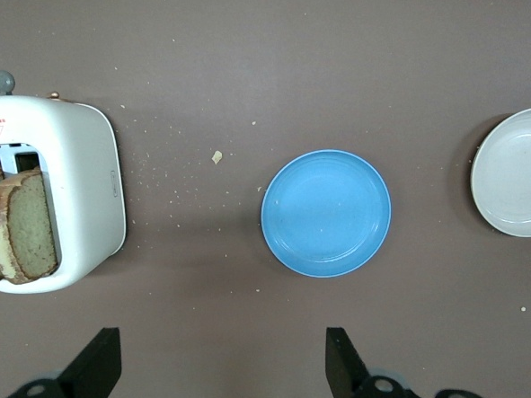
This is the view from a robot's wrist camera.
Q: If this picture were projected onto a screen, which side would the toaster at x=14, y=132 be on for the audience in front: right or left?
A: Left
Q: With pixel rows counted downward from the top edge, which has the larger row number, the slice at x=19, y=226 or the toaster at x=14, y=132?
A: The slice
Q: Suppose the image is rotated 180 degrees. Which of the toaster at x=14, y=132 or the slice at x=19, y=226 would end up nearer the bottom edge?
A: The toaster
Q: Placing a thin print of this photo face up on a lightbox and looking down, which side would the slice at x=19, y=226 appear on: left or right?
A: Left
